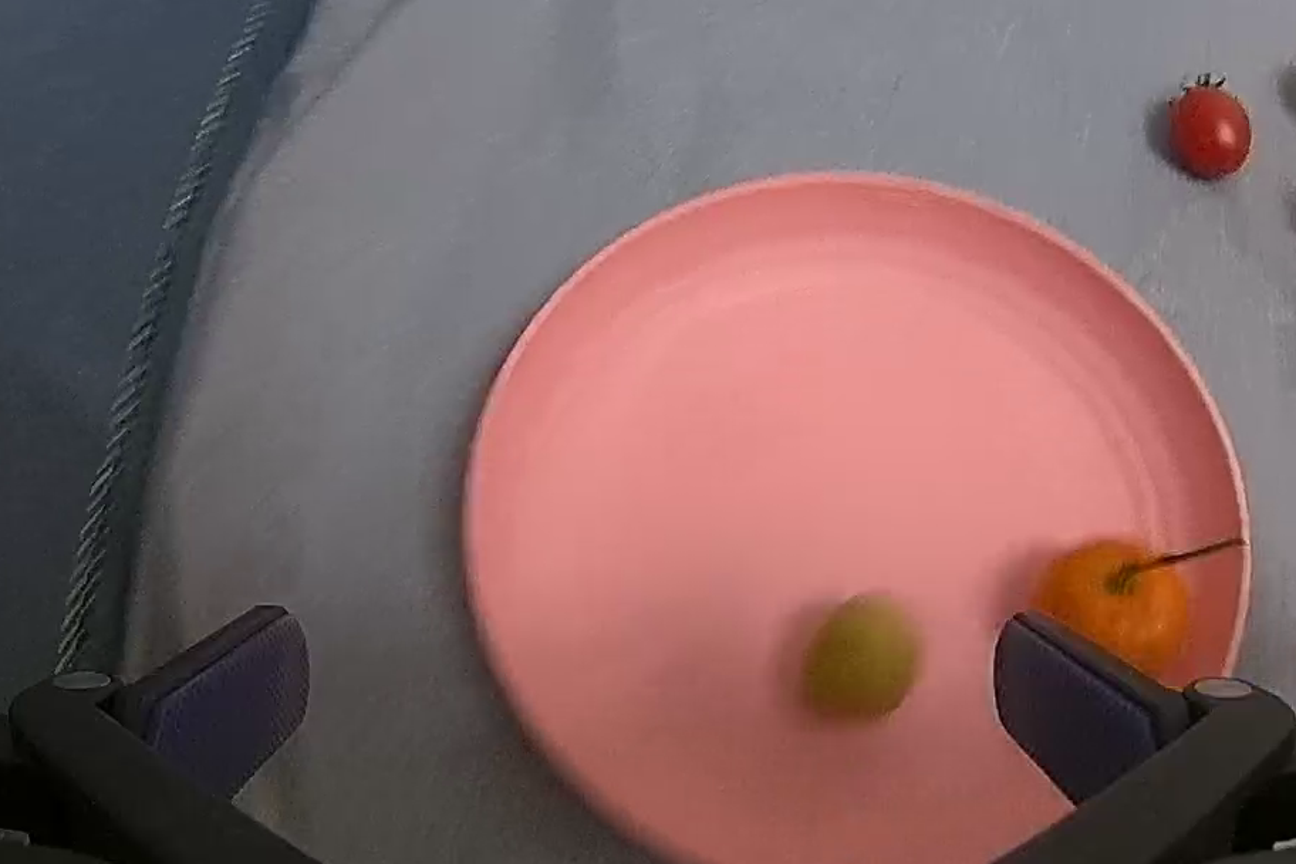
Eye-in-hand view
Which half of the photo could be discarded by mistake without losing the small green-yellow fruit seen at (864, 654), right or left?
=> left
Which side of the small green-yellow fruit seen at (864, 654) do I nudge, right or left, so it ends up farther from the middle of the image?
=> left
